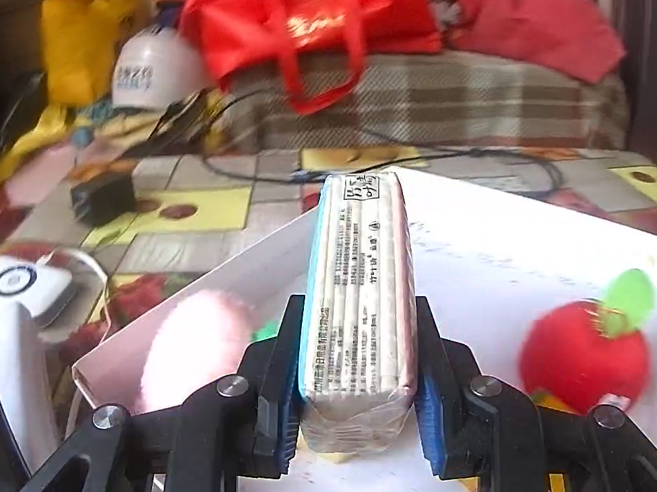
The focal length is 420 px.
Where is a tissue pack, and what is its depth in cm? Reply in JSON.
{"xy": [358, 292], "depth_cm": 9.3}
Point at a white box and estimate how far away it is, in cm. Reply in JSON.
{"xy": [501, 243], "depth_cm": 32.1}
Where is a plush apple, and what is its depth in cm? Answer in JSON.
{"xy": [581, 350], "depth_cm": 15.5}
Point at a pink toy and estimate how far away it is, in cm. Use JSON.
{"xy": [195, 344], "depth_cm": 14.3}
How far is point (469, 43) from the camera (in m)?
0.693
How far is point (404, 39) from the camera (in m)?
0.626
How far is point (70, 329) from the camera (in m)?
0.218
